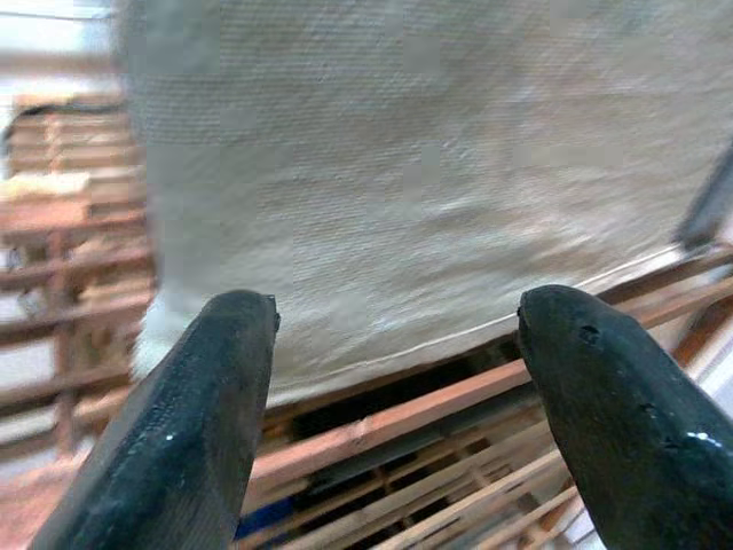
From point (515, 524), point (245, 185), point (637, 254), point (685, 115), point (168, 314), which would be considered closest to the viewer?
point (245, 185)

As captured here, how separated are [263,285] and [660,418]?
12.4cm

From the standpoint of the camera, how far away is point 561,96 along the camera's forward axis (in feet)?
0.562

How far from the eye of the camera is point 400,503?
0.385 meters

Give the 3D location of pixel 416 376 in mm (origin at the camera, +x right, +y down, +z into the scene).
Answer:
(29, 61, 260)

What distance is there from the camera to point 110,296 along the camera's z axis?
269mm

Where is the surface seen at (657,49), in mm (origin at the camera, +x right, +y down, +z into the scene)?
(117, -88, 183)

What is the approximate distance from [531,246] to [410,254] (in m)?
0.073

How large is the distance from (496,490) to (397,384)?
238 millimetres

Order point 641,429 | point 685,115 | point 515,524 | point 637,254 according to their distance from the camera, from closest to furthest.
1. point 641,429
2. point 685,115
3. point 637,254
4. point 515,524

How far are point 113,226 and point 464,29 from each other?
0.933ft

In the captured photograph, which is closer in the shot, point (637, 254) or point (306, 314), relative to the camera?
point (306, 314)

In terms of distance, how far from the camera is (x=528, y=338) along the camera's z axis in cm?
9.6

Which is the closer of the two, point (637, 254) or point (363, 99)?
point (363, 99)

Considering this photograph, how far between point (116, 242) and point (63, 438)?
15.5 centimetres

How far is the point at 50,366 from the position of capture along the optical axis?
0.222 metres

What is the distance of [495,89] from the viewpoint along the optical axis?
0.154 metres

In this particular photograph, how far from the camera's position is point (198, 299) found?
0.156m

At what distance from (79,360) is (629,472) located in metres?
0.251

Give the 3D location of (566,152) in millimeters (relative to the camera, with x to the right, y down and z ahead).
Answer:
(84, -49, 191)

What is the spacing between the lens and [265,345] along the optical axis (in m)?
0.093

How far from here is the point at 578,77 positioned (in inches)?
6.68

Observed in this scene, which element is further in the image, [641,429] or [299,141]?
[299,141]
